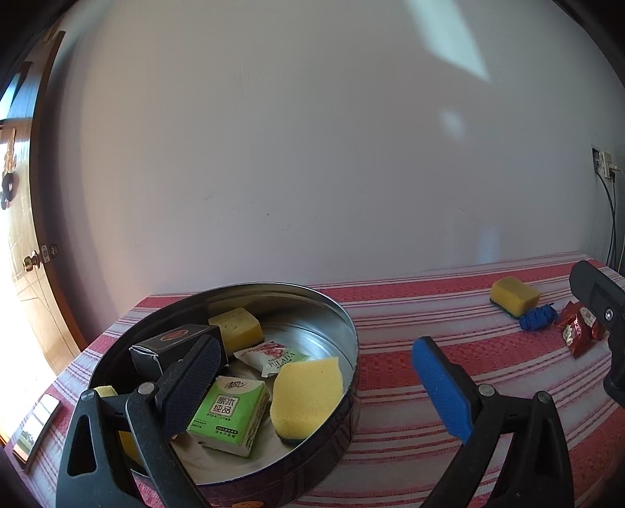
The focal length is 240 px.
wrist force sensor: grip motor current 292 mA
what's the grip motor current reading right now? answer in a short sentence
the grip motor current is 292 mA.

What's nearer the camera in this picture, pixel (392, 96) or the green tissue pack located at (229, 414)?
The green tissue pack located at (229, 414), I think.

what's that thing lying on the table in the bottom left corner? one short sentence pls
it's a smartphone with its screen lit up.

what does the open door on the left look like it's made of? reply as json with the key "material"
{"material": "wood"}

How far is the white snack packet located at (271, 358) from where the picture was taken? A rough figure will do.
Close to 22 centimetres.

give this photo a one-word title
sponges

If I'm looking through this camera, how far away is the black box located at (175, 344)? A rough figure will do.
Around 18 centimetres.

